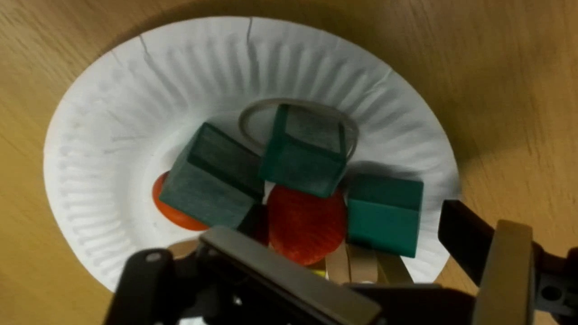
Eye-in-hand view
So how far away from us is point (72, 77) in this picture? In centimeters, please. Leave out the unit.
16.4

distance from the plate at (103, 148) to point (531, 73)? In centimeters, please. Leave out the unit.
21.1

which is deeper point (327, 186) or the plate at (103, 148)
plate at (103, 148)

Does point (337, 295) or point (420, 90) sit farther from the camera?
point (420, 90)

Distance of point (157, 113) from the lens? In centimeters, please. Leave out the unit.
16.4

